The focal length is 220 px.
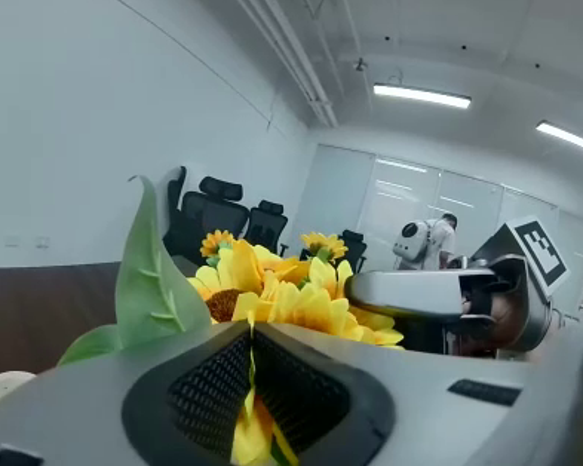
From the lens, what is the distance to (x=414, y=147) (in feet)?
10.505

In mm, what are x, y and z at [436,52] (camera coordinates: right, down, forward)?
(1948, -2174, 2119)

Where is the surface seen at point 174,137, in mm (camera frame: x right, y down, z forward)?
(-948, -780, 1561)

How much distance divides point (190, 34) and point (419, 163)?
340.8 cm

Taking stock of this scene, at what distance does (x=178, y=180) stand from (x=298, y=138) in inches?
95.73

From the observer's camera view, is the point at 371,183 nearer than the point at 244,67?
No

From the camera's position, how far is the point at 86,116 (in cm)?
91.0

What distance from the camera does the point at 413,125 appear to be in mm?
3181

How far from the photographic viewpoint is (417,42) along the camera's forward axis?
7.077 ft

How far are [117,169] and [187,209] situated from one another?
59.4 centimetres

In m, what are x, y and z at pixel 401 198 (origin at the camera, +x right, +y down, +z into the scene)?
(1.692, -0.502, 3.318)

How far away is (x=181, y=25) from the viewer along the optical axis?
117.0 centimetres

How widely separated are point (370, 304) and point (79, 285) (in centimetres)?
58.7

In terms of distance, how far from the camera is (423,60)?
219.7cm

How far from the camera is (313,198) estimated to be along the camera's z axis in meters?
3.800

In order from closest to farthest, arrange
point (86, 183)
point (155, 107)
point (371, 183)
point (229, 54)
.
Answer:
point (86, 183) < point (155, 107) < point (229, 54) < point (371, 183)

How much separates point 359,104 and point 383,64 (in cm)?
85.7

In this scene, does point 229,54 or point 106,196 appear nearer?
point 106,196

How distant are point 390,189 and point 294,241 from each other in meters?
1.786

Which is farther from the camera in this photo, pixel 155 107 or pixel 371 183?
pixel 371 183

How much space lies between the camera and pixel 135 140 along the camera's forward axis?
127.7cm

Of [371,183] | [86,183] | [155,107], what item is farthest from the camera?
[371,183]

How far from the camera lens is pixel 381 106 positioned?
3.323m
